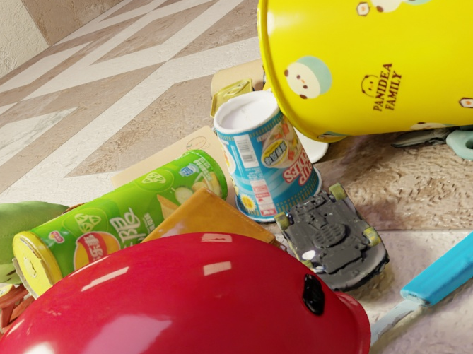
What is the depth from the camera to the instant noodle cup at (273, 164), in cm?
67.0
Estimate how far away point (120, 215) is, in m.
0.607
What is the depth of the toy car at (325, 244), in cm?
55.3
